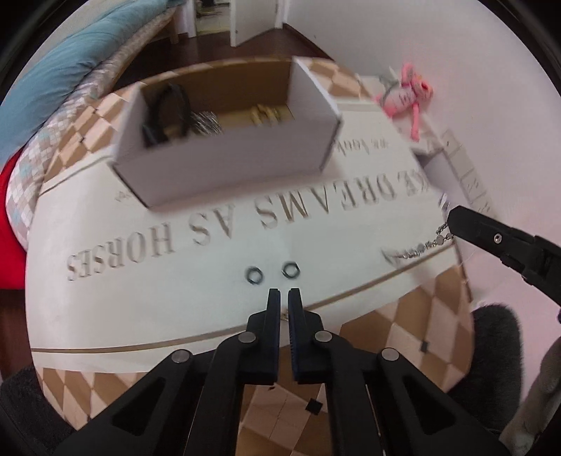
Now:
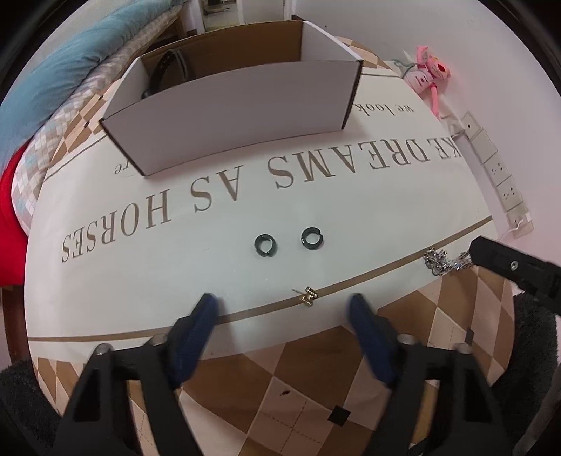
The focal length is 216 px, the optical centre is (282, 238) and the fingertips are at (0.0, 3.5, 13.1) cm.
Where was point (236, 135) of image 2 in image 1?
[228, 177]
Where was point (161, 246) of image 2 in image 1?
[166, 274]
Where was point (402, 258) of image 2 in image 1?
[363, 284]
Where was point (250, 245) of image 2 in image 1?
[242, 275]
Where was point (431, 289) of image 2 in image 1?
[388, 308]
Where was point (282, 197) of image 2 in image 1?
[267, 235]
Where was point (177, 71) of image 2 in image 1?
[175, 104]
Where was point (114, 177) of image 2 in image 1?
[116, 204]
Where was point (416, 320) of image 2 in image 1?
[376, 334]
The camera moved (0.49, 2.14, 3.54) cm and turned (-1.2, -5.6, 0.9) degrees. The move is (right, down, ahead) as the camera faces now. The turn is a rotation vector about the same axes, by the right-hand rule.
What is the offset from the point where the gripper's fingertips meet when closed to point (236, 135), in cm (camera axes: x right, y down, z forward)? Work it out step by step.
Match in image 1: (228, 177)
Lens distortion: too large to triangulate
Estimated depth ≈ 14.5 cm
Right of the camera ≈ -3.4 cm
Down from the camera ≈ -7.7 cm
Offset = (right, down, depth) − fingertips = (-3.4, -7.7, 14.5) − (0.0, 3.5, 13.1) = (-3.4, -11.2, 1.4) cm
Between the fingers? no
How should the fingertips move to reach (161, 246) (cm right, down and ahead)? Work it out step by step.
Match in image 1: (166, 274)
Lens distortion: large, but it mostly cancels out here
With the camera's turn undone = (166, 274) rotated by (1.2, 5.6, -0.9) degrees = (193, 269)
Parallax in x = 193 − 161 = 32 px
Pixels from centre = 193 − 282 = -89 px
Depth = (focal length × move right − pixels from centre × move ahead) ÷ parallax = (216 × 0.49 − (-89) × 3.54) ÷ 32 = (105.84 − (-315.06)) ÷ 32 = 420.9 ÷ 32 = 13.2 cm
Right of the camera ≈ -8.3 cm
Down from the camera ≈ 0.6 cm
Offset = (right, down, depth) − fingertips = (-8.3, 0.6, 13.2) − (0.0, 3.5, 13.1) = (-8.3, -2.9, 0.1) cm
Between the fingers? no
